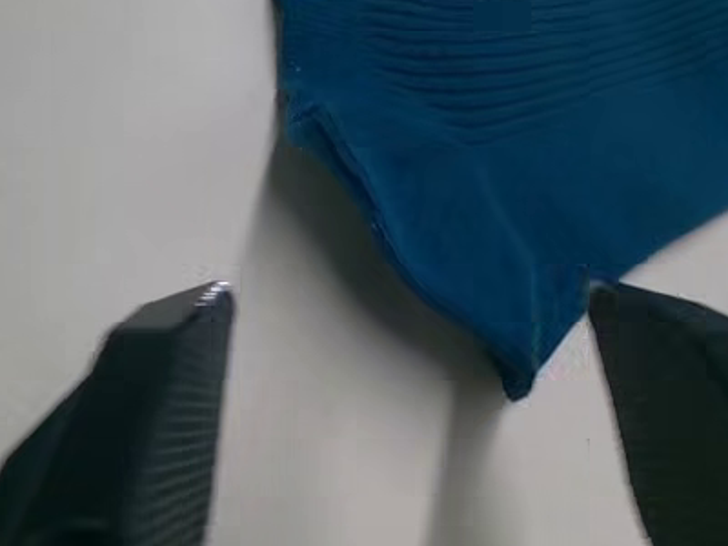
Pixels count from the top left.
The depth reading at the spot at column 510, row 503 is 13.6 cm.
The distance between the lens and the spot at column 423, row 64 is 15.5 cm.
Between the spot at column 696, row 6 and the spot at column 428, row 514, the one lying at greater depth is the spot at column 696, row 6.
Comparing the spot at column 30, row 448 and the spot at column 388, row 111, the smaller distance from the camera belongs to the spot at column 30, row 448.
